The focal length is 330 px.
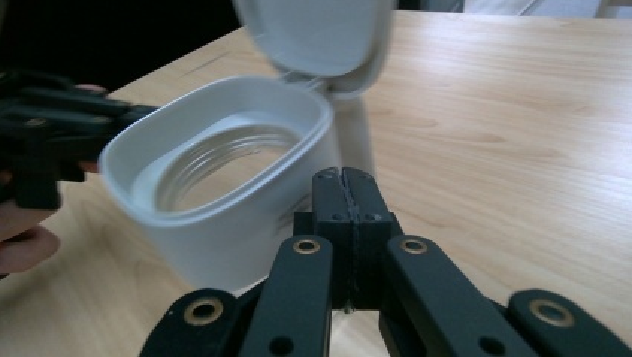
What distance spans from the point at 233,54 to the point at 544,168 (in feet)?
1.348

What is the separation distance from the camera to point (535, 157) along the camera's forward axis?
21.5 cm

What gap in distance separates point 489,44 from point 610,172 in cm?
20.8

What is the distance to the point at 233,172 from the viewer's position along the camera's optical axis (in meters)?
0.264

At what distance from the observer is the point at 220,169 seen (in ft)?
0.884

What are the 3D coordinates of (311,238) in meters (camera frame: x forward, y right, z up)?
(0.075, -0.001, -0.014)

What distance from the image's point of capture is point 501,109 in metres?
0.259

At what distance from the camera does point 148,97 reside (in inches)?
16.14

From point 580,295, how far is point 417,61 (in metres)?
0.266

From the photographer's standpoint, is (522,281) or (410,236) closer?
(410,236)

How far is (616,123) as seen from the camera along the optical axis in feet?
0.736

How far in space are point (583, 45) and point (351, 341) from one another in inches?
13.82

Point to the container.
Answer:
(223, 193)

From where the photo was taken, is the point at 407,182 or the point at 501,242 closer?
the point at 501,242

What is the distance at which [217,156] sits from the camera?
180mm

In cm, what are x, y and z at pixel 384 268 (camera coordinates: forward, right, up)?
(7.5, 1.6, -2.1)

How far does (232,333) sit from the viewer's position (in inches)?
2.09

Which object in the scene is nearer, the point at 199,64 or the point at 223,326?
the point at 223,326
